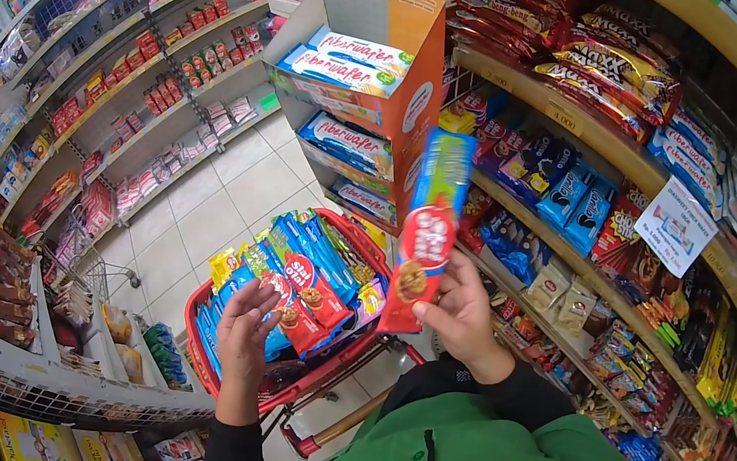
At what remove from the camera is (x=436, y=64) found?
0.25 m

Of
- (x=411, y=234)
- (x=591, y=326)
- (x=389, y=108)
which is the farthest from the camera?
(x=591, y=326)

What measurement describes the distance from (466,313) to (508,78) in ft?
0.95

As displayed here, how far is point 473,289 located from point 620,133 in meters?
0.24

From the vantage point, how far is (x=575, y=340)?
537mm

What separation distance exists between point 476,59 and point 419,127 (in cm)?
15.7

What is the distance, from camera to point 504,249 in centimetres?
58.1

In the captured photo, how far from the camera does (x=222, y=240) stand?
4.626 feet

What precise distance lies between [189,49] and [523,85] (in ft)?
6.01

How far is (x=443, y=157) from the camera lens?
256 millimetres

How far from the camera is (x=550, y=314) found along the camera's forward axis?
1.914ft

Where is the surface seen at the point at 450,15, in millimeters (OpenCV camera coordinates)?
(114, -291, 328)

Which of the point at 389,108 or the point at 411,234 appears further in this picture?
the point at 411,234

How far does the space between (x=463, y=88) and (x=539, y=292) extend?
1.480ft

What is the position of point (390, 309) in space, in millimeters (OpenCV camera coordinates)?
(20, 72, 271)

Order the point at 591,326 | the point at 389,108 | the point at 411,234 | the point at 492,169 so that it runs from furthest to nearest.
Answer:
the point at 591,326 → the point at 492,169 → the point at 411,234 → the point at 389,108

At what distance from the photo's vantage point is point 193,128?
1.67 meters

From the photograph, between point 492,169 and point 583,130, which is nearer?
point 583,130

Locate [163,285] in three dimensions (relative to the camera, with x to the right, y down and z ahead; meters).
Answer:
(-1.026, 0.290, 1.261)

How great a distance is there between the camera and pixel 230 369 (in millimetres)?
273

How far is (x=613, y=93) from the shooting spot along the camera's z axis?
0.730 feet

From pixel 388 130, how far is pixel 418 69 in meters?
0.06

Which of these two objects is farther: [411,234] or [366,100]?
[411,234]
